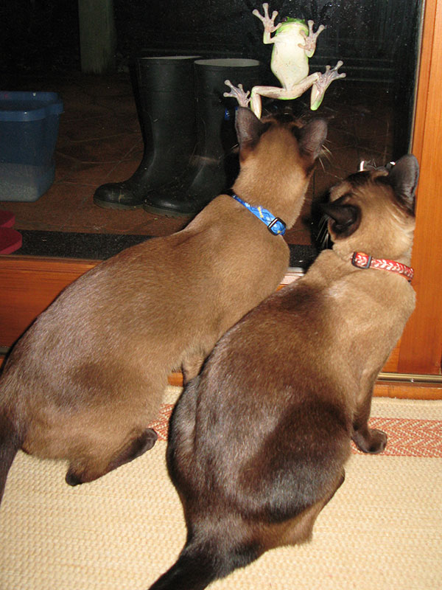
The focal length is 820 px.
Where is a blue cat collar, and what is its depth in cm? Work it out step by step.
Pixel: (264, 217)
Edge pixels: (231, 193), (284, 231)
Size in the image = √((284 - 231)² + (231 - 193)²) = 65 px
Physical size ≈ 9.0 cm
Distance from the camera = focal length · physical size / size in the image = 820 · 9.0 / 65 = 113.5 cm
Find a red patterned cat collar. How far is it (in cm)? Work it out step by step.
Pixel: (381, 265)
Edge pixels: (351, 257), (413, 273)
Size in the image = √((413 - 351)² + (273 - 257)²) = 64 px
Physical size ≈ 8.0 cm
Distance from the camera = focal length · physical size / size in the image = 820 · 8.0 / 64 = 102.5 cm
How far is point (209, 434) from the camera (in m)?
0.927
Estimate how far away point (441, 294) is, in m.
1.186
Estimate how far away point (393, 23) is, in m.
1.111
